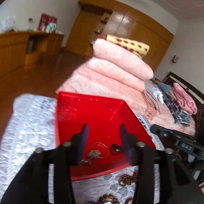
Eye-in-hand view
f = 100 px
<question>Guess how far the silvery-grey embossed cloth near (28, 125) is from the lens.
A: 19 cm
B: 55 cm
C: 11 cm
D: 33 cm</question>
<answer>A</answer>
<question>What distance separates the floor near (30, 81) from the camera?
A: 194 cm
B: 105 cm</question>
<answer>B</answer>
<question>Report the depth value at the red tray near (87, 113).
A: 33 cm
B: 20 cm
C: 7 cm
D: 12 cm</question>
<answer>A</answer>
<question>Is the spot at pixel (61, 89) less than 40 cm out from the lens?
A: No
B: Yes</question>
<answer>A</answer>
